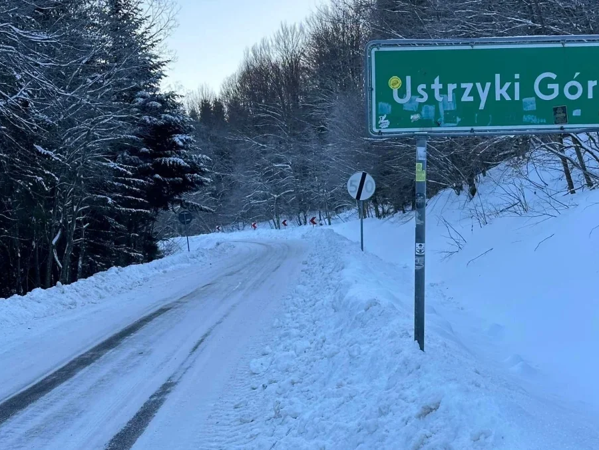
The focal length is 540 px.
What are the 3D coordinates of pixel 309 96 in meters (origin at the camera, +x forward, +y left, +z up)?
(50.10, -0.88, 11.82)

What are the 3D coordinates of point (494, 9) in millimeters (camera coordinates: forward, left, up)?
(12970, -4597, 5096)

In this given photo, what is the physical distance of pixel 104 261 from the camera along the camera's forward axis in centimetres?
2402

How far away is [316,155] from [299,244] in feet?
69.3

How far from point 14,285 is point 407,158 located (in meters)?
16.6

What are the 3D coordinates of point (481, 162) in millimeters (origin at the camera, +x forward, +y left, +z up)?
(15137, -5019, 1726)

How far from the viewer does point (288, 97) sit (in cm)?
5752

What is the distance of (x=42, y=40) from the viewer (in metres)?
12.1

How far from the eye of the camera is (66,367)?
6599 millimetres

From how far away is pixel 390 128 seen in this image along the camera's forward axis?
4.36 meters

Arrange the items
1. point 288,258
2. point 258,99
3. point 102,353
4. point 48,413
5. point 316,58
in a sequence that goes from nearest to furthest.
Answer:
point 48,413, point 102,353, point 288,258, point 316,58, point 258,99

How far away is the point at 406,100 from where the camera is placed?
172 inches

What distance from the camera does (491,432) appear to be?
3.30 meters

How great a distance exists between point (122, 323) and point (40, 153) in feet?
29.8

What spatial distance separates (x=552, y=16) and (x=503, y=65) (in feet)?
30.2

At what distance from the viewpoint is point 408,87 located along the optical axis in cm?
435

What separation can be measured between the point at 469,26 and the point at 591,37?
968 cm

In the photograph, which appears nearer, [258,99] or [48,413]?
[48,413]

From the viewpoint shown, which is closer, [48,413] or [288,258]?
[48,413]

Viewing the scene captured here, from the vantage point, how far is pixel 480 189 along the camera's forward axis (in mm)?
19421

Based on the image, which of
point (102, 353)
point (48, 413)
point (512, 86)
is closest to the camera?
point (512, 86)

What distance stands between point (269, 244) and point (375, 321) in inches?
932

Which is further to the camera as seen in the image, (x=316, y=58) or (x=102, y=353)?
(x=316, y=58)
